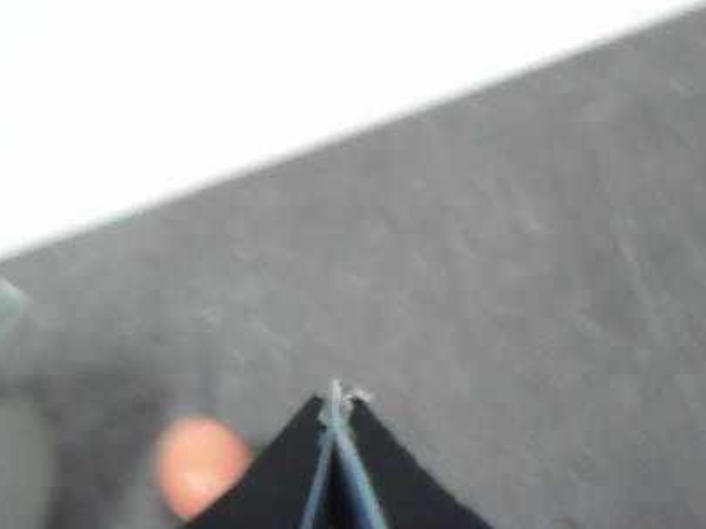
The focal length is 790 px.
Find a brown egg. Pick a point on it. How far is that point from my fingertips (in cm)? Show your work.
Where the fingertips would meet: at (341, 412), depth ≈ 13.4 cm
Brown egg: at (201, 459), depth ≈ 36.3 cm
Forward = object depth − fingertip depth = 36.3 − 13.4 = 22.9 cm
Right of the fingertips ≈ -6.5 cm
Down from the fingertips ≈ 6.6 cm
Straight-line distance = √(forward² + right² + down²) = √(22.9² + (-6.5)² + 6.6²) = 24.7 cm
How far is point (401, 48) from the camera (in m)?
0.744
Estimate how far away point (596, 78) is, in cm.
67.3
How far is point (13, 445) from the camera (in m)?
0.369
